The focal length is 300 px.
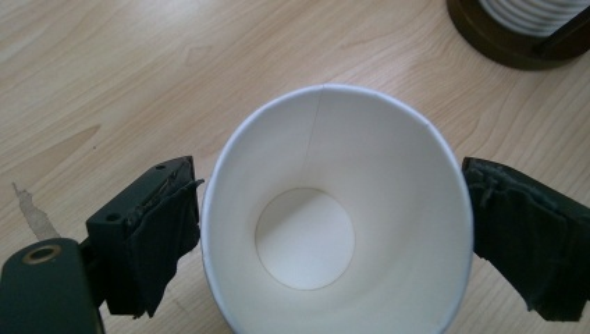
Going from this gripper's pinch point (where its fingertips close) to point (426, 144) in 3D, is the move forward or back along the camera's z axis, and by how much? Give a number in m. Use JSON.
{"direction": "back", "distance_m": 0.027}

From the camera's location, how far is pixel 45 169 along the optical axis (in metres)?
0.165

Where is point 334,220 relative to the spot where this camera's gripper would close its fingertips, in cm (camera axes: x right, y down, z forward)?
(1.2, 2.3, 5.3)

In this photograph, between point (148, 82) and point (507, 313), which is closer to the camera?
point (507, 313)

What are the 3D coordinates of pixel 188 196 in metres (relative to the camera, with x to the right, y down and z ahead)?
(-0.029, 0.008, 0.083)

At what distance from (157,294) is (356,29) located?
0.201 metres

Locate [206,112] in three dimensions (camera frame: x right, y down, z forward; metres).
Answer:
(-0.052, -0.033, 0.182)

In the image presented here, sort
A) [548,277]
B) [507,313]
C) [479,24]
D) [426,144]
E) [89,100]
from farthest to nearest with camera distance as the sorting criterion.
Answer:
[479,24]
[89,100]
[507,313]
[426,144]
[548,277]

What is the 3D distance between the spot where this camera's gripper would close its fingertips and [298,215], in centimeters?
5.8

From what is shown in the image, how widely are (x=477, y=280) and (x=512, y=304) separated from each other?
0.021 meters

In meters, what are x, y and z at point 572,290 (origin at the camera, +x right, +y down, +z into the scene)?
(0.058, 0.026, 0.062)

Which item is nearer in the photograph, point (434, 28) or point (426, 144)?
point (426, 144)

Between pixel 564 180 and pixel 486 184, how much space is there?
0.505 ft

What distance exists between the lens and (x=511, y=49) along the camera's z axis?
0.197 m

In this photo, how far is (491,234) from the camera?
0.258 feet

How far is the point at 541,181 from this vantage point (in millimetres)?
182

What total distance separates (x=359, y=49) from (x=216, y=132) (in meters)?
0.111

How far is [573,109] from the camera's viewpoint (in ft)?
0.655

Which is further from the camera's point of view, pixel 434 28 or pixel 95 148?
pixel 434 28

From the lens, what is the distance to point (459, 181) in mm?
74

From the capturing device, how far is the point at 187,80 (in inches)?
7.40

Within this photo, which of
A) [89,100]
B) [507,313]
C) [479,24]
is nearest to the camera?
[507,313]

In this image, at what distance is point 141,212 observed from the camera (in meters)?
0.066

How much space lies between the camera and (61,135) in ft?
0.562

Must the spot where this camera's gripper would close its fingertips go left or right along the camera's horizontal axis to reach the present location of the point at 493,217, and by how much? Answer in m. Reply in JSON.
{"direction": "right", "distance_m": 0.041}

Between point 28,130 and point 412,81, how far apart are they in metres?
0.235

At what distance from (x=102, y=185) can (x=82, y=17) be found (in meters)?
0.120
